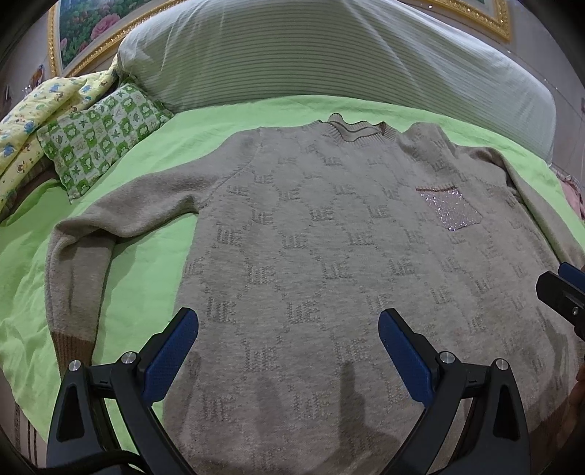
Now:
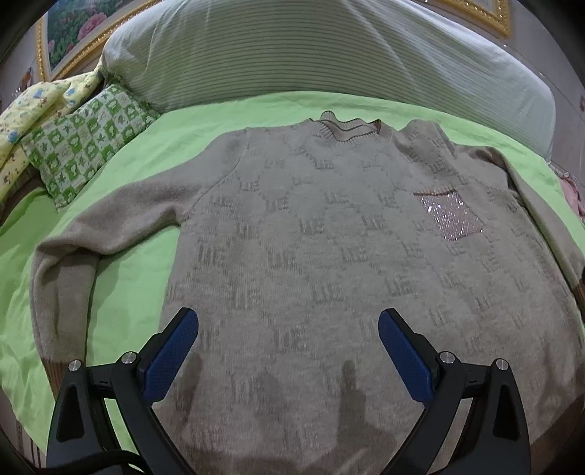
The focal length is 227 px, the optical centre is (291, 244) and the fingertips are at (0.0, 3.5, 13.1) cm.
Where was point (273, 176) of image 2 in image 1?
[285, 171]
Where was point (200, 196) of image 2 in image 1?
[218, 185]
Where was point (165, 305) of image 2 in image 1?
[183, 281]
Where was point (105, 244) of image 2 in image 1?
[123, 227]
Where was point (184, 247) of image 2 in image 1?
[202, 230]
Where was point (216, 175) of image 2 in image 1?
[232, 168]
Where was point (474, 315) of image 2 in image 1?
[475, 297]
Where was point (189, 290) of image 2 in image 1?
[207, 266]
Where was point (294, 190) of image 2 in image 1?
[305, 182]
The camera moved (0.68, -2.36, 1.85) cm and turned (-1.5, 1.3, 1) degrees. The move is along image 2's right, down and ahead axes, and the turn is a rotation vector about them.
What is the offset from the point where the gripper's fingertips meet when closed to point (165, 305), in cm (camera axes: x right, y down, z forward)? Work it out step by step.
Match in image 1: (183, 281)
Lens distortion: too large to triangulate
Depth ≈ 17.3 cm
Right of the camera ≈ -11.2 cm
Down from the camera ≈ 5.4 cm
From the fingertips = (right, down, depth) - fingertips = (-11.2, 5.4, 17.3) - (0.0, 3.5, 13.1) = (-11.2, 1.9, 4.2) cm
Is that point where the fingertips would close? no
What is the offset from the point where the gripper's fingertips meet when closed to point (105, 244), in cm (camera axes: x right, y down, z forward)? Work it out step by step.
Match in image 1: (123, 227)
Lens distortion: too large to triangulate
Depth ≈ 21.4 cm
Right of the camera ≈ -23.6 cm
Down from the camera ≈ 0.0 cm
From the fingertips = (right, down, depth) - fingertips = (-23.6, 0.0, 21.4) - (0.0, 3.5, 13.1) = (-23.6, -3.5, 8.3) cm
Is that point where the fingertips would close? no
